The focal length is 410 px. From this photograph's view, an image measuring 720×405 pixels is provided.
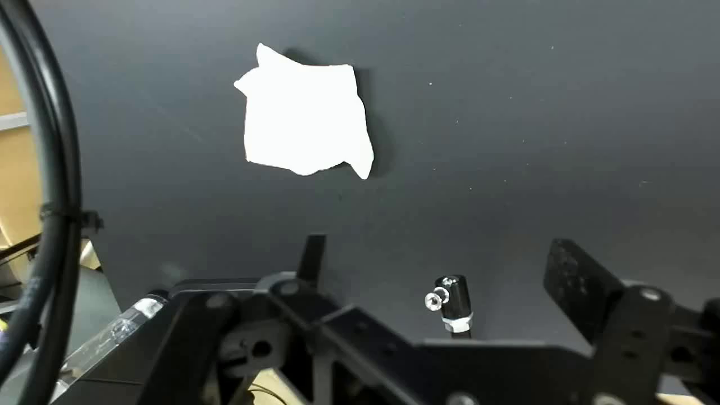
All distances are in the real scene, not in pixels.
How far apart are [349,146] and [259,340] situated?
491 mm

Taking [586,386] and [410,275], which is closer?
[586,386]

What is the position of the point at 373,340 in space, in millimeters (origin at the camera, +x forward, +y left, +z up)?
(88, -2, -29)

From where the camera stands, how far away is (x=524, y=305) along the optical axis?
0.62 metres

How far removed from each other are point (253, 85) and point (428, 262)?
36.9 centimetres

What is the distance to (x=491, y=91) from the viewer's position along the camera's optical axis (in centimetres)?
51.7

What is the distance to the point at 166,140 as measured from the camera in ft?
2.19

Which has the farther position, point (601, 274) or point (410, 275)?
point (410, 275)

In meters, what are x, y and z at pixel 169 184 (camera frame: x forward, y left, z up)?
(0.701, 0.329, 0.033)

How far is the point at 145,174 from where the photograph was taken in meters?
0.70

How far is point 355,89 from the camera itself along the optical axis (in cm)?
55.6

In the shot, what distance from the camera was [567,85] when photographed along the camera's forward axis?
0.49 m

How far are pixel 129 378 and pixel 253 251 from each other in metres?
0.25

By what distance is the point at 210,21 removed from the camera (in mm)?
573

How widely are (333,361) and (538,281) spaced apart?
577 mm

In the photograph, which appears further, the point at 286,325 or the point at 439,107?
the point at 439,107

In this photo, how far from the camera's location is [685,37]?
17.57 inches

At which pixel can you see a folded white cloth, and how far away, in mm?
(306, 118), 590 mm
